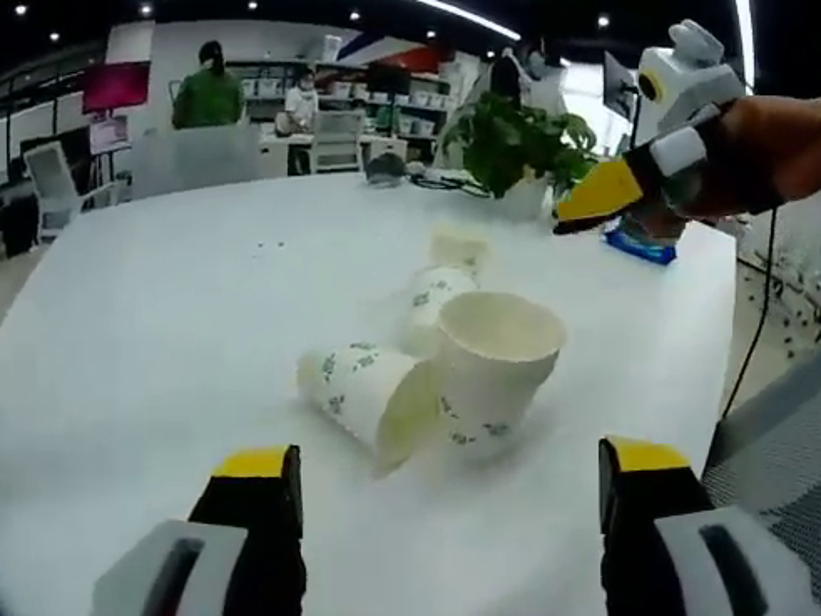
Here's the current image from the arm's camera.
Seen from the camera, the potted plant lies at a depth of 74.3 cm.
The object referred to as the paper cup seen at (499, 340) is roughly 10.2 cm long.
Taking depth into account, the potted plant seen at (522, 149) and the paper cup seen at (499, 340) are 63.5 cm apart.
